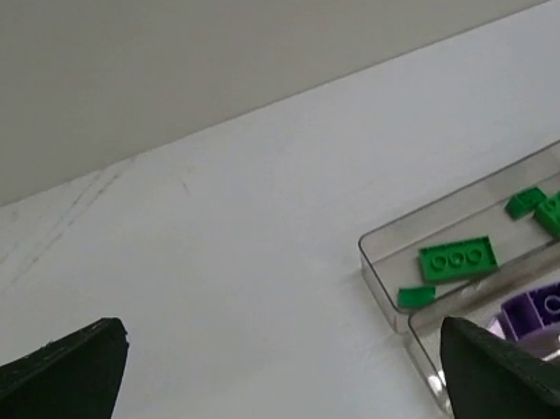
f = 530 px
1. in the photo, which way should the gripper shift sideways to get out of the way of the purple brick at <556, 307>?
left
2. Quick check: is the green brick at <522, 202> left or right of the hand in the frame?
right
3. As the picture shows it, must the small dark green lego at <448, 262> be moved right or left so that it lines up with the unmoving gripper?
left
4. Would moving the gripper ahead by 0.087 m carry its fingertips past the purple brick at <556, 307>? (yes/no)
no
5. Judging by the image, which way, down or up, should the purple brick at <556, 307> go to reach the green brick at <522, 202>?
up
6. Would the fingertips move past the green brick at <522, 202> with the gripper advancing 0.11 m? (yes/no)
no
7. After the gripper moves 0.5 m in its pointing direction, are the fingertips beyond the point level with the small dark green lego at <448, 262>? (yes/no)
yes
